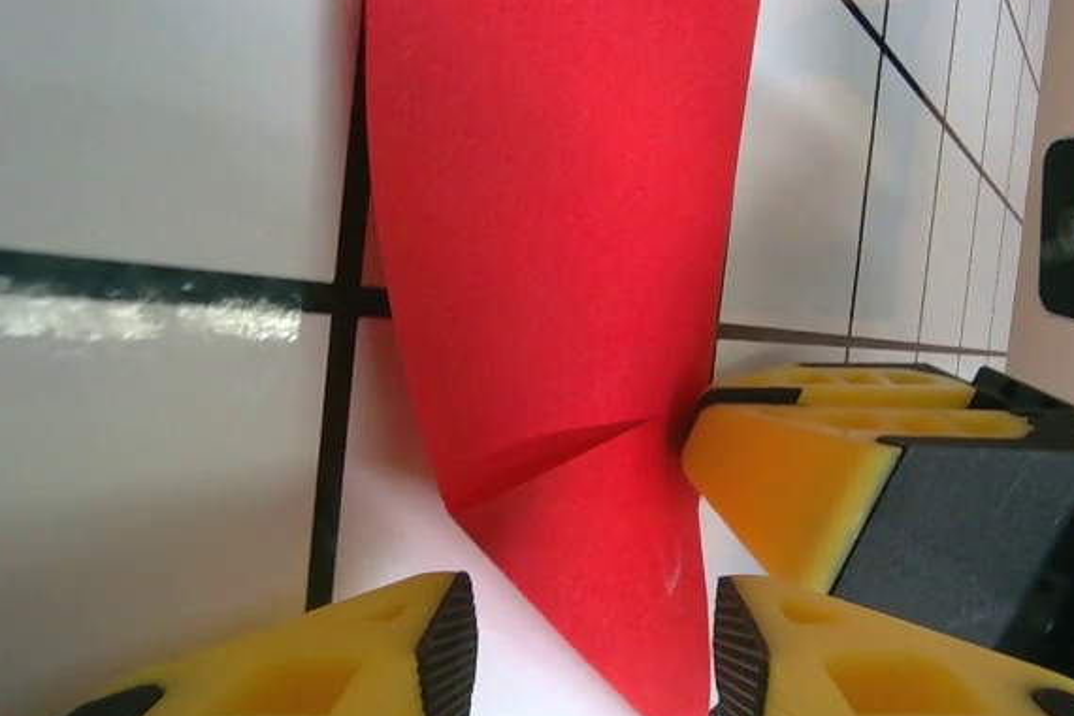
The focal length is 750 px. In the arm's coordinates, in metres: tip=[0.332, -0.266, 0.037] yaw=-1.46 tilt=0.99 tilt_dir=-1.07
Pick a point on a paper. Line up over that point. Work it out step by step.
Paper: at (551, 162)
Spot straight below the gripper: (440, 552)
Error right in the picture ~ 0.022 m
Error up in the picture ~ 0.058 m
Picture right, in the arm's axes = (cos(yaw), sin(yaw)) = (cos(-1.46), sin(-1.46)) = (0.111, -0.994)
Picture up, in the arm's axes = (-sin(yaw), cos(yaw)) = (0.994, 0.111)
Move = error right * picture right + error up * picture up = 0.022 * (0.111, -0.994) + 0.058 * (0.994, 0.111) = (0.060, -0.015) m
Target = tip + move = (0.332, -0.266) + (0.060, -0.015) = (0.392, -0.281) m
Distance to move = sqrt(0.060**2 + (-0.015)**2) = 0.062 m
Lined up to begin with (within 0.02 m)? 0.062 >= 0.02, so no
